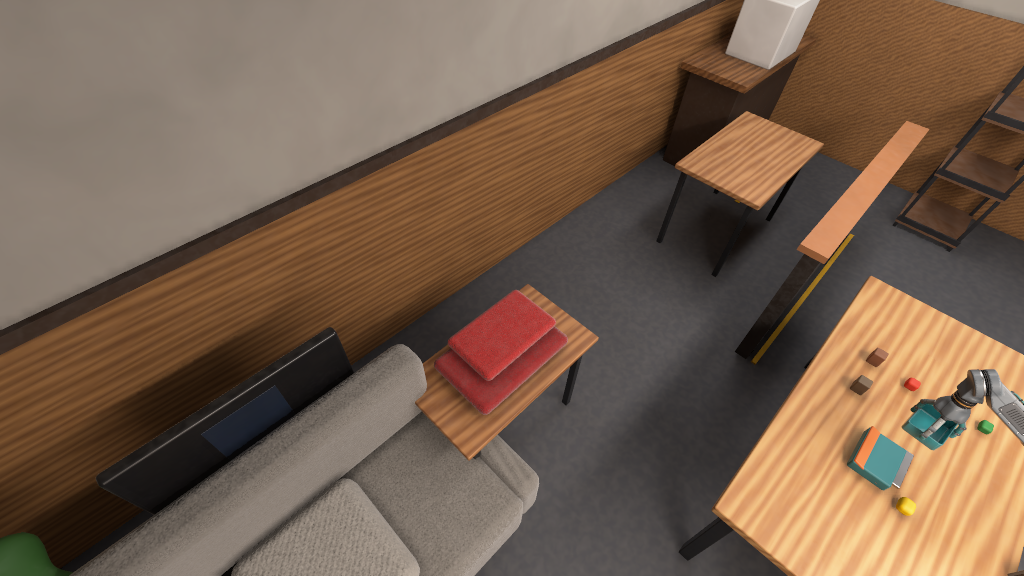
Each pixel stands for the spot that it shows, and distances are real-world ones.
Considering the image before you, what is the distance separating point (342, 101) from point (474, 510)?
1735 millimetres

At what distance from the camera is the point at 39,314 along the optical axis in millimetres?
1540

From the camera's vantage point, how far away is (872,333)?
227.1 centimetres

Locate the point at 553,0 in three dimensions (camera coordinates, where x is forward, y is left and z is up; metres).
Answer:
(2.426, -0.211, 1.464)

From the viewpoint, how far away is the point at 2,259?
140.0 centimetres

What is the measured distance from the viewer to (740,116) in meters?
3.573

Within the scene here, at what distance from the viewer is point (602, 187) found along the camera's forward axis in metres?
4.075

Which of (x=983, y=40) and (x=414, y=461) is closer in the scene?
(x=414, y=461)

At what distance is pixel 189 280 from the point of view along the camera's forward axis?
6.059ft

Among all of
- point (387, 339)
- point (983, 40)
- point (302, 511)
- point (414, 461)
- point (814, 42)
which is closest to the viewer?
point (302, 511)

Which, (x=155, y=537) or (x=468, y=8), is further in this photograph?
(x=468, y=8)

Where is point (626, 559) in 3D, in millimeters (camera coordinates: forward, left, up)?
(2277, -547, -1298)

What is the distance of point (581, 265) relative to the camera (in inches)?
138.41

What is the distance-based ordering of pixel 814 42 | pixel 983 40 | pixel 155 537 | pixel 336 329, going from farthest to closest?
pixel 814 42 → pixel 983 40 → pixel 336 329 → pixel 155 537

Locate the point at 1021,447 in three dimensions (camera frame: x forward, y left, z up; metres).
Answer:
(1.923, -2.057, -0.644)

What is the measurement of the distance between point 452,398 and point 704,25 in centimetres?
353.0

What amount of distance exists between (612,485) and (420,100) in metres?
2.139

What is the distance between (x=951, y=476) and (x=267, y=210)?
2864 millimetres

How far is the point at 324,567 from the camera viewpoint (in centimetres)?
171.4

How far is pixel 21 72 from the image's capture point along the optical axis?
121.4 cm

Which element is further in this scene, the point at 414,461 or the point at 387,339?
the point at 387,339

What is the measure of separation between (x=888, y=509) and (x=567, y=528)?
1.319 m

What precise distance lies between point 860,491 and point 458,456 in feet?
5.161
